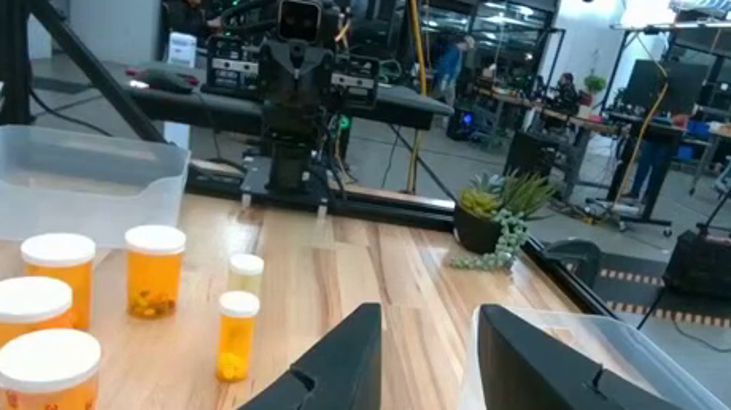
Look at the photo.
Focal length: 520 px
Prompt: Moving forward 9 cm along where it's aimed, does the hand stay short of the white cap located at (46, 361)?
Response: Yes.

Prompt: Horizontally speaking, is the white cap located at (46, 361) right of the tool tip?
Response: No.

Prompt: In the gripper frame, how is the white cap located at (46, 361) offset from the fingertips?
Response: Left: 18.0 cm, then down: 9.2 cm, then forward: 12.0 cm.

